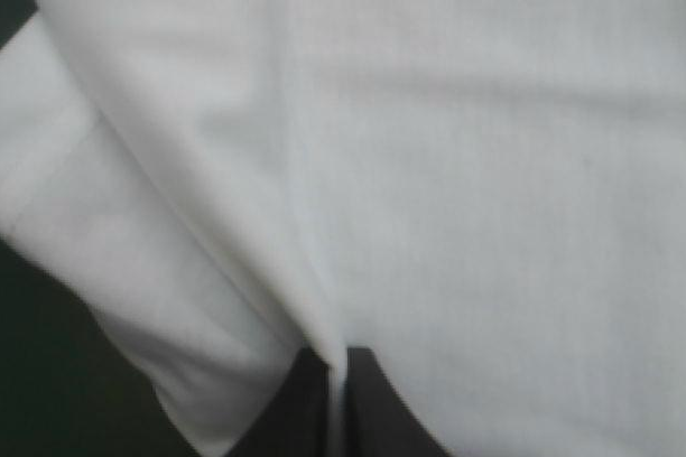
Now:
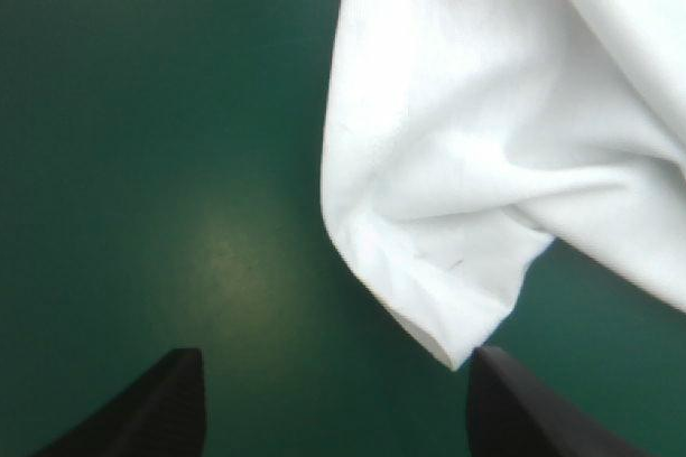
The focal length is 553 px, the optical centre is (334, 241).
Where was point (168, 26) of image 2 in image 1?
out of view
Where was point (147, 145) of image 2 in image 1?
out of view
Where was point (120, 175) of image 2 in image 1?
out of view
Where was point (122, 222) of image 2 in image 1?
out of view
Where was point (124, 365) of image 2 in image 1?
out of view
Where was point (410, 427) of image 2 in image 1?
out of view
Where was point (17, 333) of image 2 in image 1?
out of view
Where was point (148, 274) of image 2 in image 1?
out of view
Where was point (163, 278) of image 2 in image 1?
out of view
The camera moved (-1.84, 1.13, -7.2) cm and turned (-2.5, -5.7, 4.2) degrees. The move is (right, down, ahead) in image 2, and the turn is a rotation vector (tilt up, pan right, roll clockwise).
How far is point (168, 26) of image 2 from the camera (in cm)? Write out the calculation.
In image 1: out of view, so can't triangulate
Depth ≈ 18.4 cm
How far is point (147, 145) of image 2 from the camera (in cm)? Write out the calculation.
In image 1: out of view, so can't triangulate
Depth ≈ 19.5 cm
